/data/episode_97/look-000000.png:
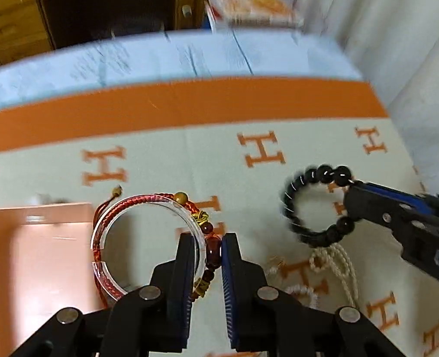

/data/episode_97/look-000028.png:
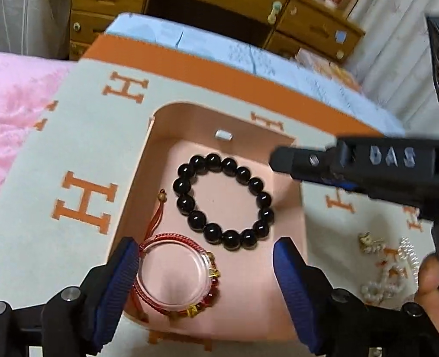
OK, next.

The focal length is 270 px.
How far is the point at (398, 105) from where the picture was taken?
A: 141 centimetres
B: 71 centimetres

B

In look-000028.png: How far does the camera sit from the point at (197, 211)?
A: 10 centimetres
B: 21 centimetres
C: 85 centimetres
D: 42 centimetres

B

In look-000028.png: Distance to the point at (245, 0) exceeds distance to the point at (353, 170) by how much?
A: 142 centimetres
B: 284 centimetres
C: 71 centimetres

C

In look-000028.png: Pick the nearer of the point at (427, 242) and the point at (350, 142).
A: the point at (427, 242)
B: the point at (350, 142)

B

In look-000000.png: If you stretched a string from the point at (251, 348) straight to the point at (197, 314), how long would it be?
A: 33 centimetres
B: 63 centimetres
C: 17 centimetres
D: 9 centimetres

C

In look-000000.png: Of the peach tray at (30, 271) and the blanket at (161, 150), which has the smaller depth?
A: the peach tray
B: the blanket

A

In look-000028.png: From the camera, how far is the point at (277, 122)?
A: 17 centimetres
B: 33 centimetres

B

